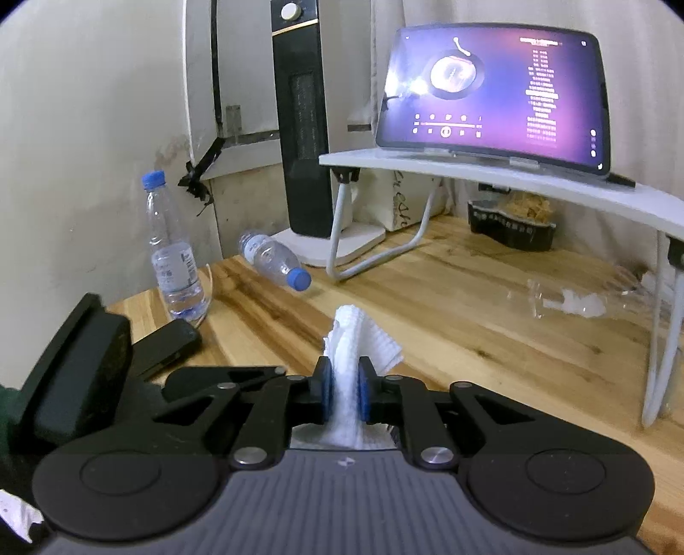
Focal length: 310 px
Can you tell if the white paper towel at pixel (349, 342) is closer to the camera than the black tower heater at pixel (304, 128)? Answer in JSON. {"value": true}
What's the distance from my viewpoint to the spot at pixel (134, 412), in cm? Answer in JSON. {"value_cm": 12.5}
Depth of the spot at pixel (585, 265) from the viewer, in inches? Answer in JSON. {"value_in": 19.5}
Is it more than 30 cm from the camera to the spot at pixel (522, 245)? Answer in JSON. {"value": true}
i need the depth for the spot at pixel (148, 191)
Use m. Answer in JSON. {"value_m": 0.339}
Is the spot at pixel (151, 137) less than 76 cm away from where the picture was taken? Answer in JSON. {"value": true}
